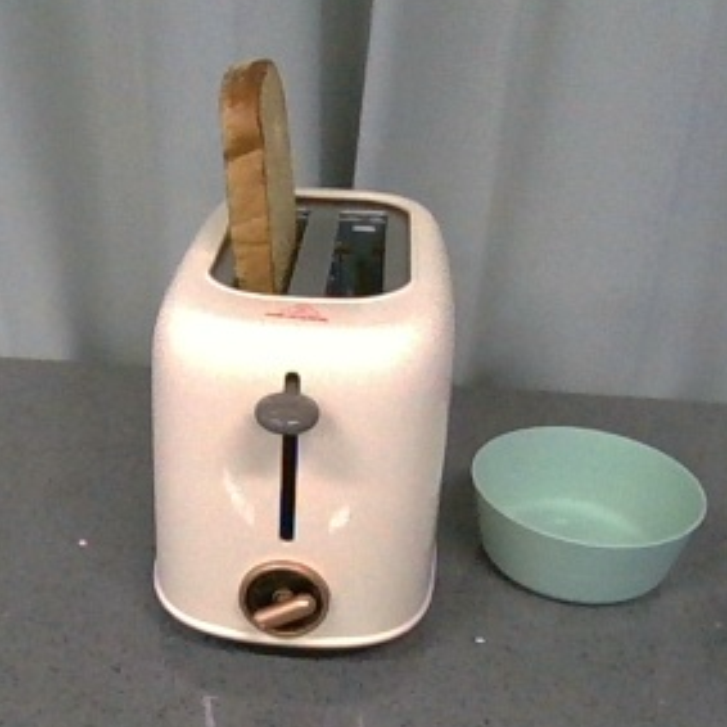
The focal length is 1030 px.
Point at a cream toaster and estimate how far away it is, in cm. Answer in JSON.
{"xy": [299, 396], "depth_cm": 38.8}
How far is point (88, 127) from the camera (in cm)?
68.8
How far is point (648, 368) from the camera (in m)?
0.725
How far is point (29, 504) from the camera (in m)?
0.590
